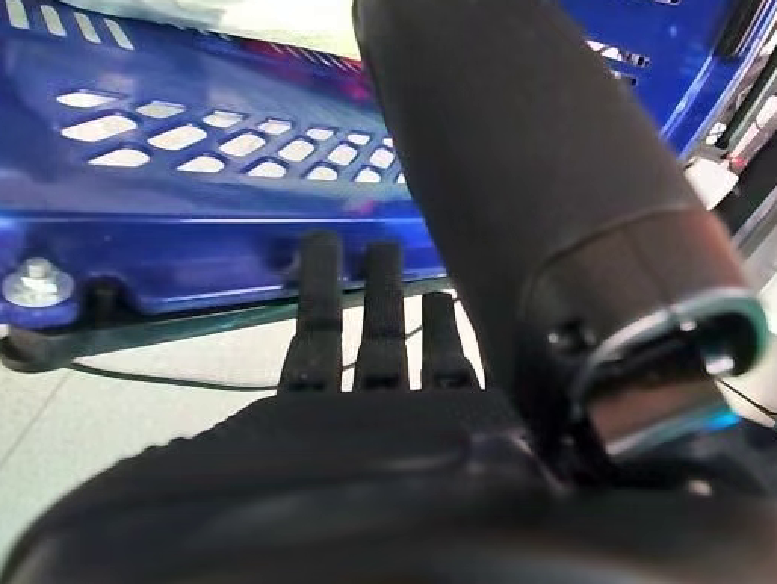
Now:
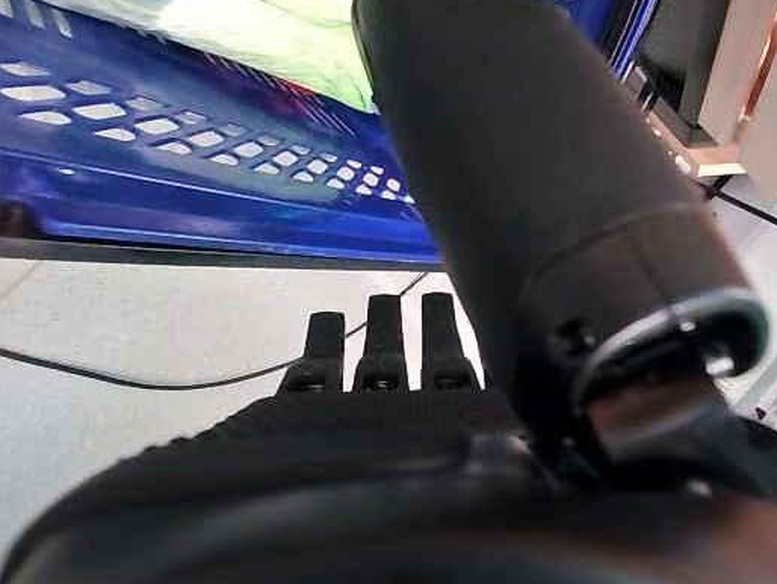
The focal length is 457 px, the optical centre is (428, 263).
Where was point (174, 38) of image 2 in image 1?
[239, 33]
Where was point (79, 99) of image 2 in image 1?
[153, 126]
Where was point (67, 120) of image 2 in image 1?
[144, 157]
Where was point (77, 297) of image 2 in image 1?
hidden
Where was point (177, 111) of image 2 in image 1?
[259, 120]
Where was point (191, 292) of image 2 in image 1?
hidden
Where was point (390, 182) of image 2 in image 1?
hidden
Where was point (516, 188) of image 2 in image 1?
on the gripper
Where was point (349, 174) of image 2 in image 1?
hidden
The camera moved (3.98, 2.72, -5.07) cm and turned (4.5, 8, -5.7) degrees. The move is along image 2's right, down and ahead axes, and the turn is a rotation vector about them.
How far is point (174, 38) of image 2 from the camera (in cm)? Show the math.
Same point in image 1: (239, 33)
Lens distortion: small
Corrected for the turn = (239, 33) rotated by (-4.5, -8, 5.7) degrees = (192, 42)
Disparity in x = 192 - 174 = 18 px
Pixels from centre = 192 - 428 = -236 px
Depth = (focal length × move right - pixels from centre × move ahead) / disparity = (457 × 3.98 - (-236) × (-5.07)) / 18 = (1818.86 - 1196.52) / 18 = 622.34 / 18 = 34.6 cm
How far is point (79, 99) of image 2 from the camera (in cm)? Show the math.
Same point in image 1: (153, 126)
Lens distortion: small
Corrected for the turn = (153, 126) rotated by (-4.5, -8, 5.7) degrees = (81, 121)
Disparity in y = 121 - 99 = 22 px
Pixels from centre = 121 - 263 = -142 px
Depth = (focal length × move down - pixels from centre × move ahead) / disparity = (457 × 2.72 - (-142) × (-5.07)) / 22 = (1243.04 - 719.94) / 22 = 523.1 / 22 = 23.8 cm
